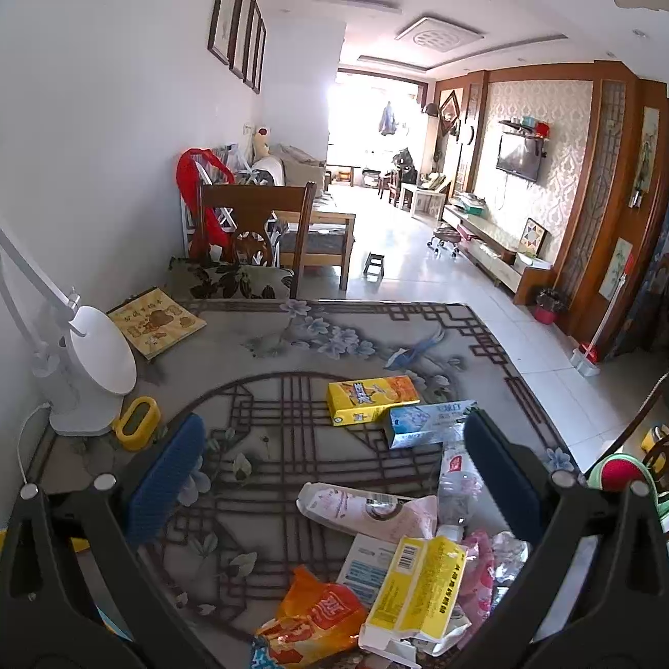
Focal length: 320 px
Query: Which side edge of the frame is the picture book closest to: left or right?
Result: Left.
Query: Moving sideways, through which edge could the white desk lamp leave the frame only after the longer trip: left or right?
Result: Right.
